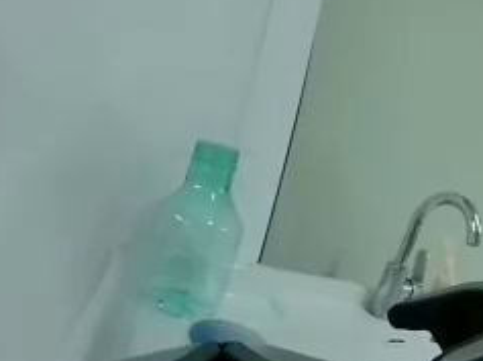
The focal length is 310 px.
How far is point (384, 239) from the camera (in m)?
0.72
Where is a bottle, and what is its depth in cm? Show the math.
Position in the image: (188, 241)
Edge pixels: (148, 216), (238, 241)
Span in the image = sqrt((238 - 148)^2 + (241 - 216)^2) = 93 px
Real span ≈ 12.7 cm
Depth = focal length * real span / span in the image = 310 * 12.7 / 93 = 42.3 cm
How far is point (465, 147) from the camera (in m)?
0.73
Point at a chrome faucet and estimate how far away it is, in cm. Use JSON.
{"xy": [402, 284], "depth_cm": 52.6}
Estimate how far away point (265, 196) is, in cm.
55.2
